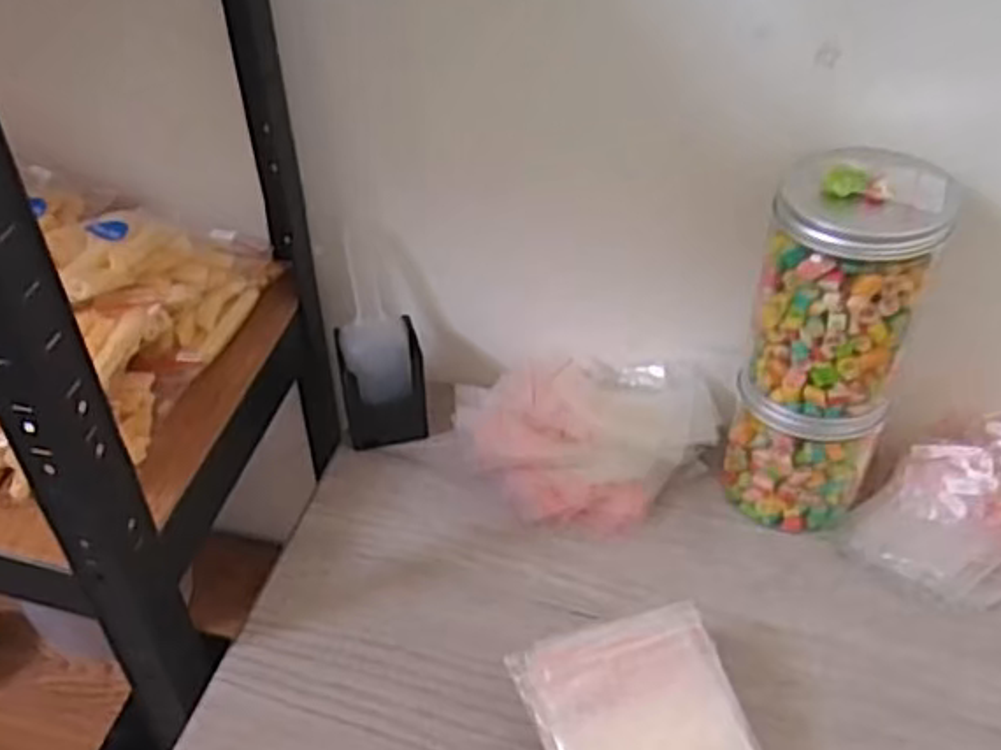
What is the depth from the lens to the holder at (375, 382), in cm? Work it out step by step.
Opposite edges: (373, 317), (392, 445)
Actual span parallel to the image plane ≈ 9.8 cm
Span in the image = √((392 - 373)² + (445 - 317)²) = 129 px
Focal length ≈ 990 px
Depth = focal length × actual span / span in the image = 990 × 9.8 / 129 = 75.2 cm
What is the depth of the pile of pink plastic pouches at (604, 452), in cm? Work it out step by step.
Opposite edges: (455, 422), (719, 427)
Actual span parallel to the image plane ≈ 19.0 cm
Span in the image = √((719 - 455)² + (427 - 422)²) = 264 px
Depth = focal length × actual span / span in the image = 990 × 19.0 / 264 = 71.2 cm
